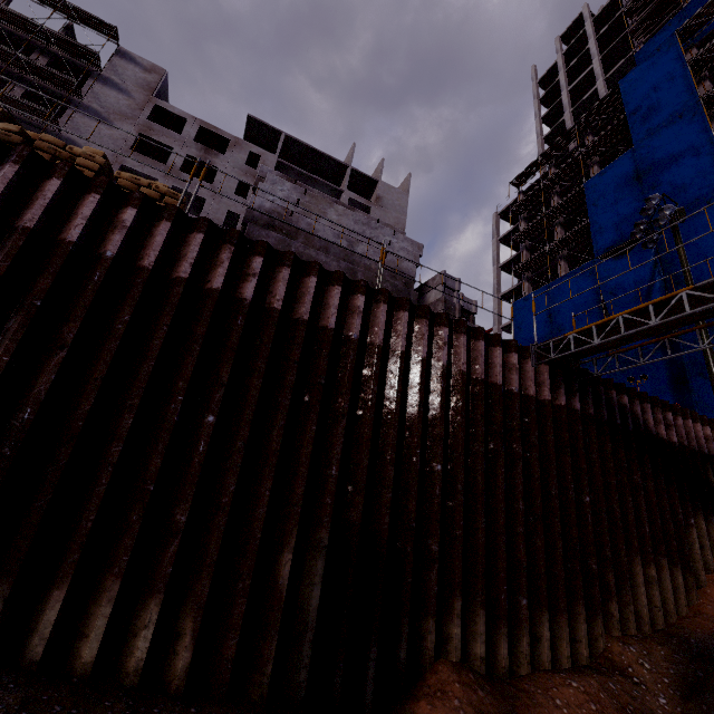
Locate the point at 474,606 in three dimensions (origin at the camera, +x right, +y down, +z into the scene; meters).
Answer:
(1.99, 4.21, 6.03)

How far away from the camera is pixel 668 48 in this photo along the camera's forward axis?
27.0 m

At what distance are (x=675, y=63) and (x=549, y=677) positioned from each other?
3919 centimetres

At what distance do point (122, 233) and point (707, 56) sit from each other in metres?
39.2

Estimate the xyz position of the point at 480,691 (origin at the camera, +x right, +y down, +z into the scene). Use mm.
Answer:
(1747, 4735, 5059)

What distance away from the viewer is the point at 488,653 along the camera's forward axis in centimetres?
597

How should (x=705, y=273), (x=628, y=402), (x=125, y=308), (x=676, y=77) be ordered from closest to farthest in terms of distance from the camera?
(x=125, y=308)
(x=628, y=402)
(x=705, y=273)
(x=676, y=77)

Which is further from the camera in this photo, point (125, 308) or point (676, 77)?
point (676, 77)

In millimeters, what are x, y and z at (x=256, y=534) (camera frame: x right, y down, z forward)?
(-1392, 2453, 4922)

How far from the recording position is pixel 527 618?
20.7ft

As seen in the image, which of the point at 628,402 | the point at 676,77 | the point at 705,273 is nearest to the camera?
the point at 628,402

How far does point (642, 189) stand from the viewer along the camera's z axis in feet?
84.4

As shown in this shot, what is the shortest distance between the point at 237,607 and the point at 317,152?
1767 inches

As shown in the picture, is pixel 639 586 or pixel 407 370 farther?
pixel 639 586

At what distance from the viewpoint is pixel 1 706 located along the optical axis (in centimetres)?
304

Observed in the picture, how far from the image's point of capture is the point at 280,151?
135 ft

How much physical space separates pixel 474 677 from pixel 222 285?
23.4ft

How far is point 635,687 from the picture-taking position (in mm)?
6008

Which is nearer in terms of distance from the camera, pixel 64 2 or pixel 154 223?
pixel 154 223

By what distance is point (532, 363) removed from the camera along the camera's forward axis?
27.3 feet

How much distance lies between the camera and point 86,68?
29.6m

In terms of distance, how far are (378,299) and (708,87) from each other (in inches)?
1387

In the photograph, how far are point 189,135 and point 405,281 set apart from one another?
118 ft
